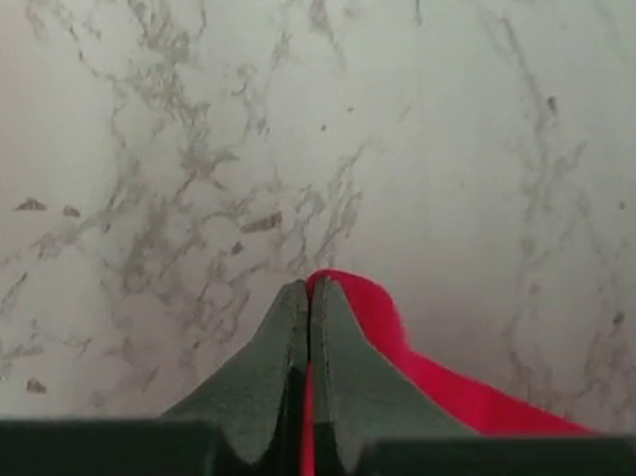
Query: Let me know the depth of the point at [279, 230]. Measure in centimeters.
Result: 41 cm from the camera.
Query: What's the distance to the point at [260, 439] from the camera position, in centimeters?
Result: Approximately 7 cm.
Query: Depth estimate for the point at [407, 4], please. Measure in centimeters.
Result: The depth is 46 cm.
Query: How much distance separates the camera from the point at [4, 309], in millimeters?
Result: Roughly 347 mm.
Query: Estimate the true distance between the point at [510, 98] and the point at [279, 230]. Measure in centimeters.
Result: ~20 cm
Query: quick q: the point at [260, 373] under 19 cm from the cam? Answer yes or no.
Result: Yes
